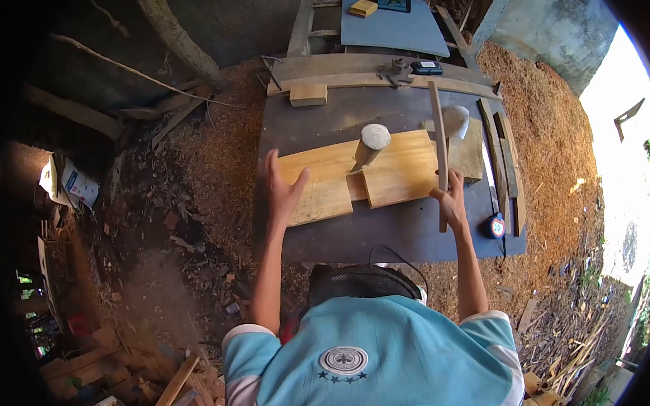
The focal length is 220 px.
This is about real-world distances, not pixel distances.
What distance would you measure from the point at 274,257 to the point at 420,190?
0.350 metres

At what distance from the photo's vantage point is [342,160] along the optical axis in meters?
0.484

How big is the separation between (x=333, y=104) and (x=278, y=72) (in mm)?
236

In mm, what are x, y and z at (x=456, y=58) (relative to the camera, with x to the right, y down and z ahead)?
(519, -598, 633)

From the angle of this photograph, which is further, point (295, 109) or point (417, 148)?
point (295, 109)

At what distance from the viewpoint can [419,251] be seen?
1.623 feet

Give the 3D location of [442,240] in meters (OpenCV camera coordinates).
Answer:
(0.295, 0.094, 0.495)

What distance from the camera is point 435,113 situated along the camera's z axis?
0.354 meters

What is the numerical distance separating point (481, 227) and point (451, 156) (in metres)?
0.218

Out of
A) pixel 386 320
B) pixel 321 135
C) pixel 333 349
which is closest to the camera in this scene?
pixel 333 349

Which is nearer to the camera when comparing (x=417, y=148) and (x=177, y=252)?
(x=417, y=148)

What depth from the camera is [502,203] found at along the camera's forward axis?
1.558ft

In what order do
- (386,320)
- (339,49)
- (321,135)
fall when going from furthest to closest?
(339,49) → (321,135) → (386,320)

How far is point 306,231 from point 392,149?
0.282m

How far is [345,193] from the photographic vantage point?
0.484 m

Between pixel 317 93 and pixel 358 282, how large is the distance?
0.479 m

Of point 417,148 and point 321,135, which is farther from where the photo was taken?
point 321,135

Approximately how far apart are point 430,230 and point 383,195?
160 mm

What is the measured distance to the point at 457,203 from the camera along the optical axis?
1.215 feet

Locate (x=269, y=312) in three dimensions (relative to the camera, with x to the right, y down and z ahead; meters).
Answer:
(-0.099, 0.192, 0.346)

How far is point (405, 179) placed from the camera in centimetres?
47.5

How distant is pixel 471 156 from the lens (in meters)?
0.475

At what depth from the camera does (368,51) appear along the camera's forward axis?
2.244ft
